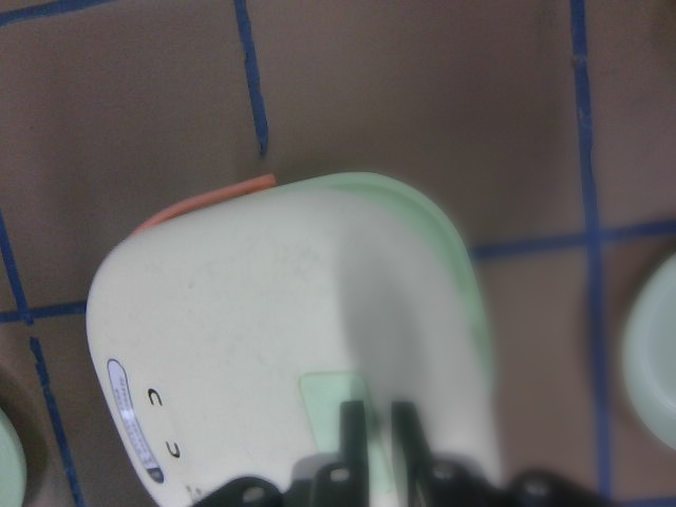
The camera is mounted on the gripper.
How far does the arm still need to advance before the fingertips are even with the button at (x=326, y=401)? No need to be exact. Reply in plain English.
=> Approximately 28 mm.
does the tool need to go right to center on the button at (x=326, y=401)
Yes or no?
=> No.
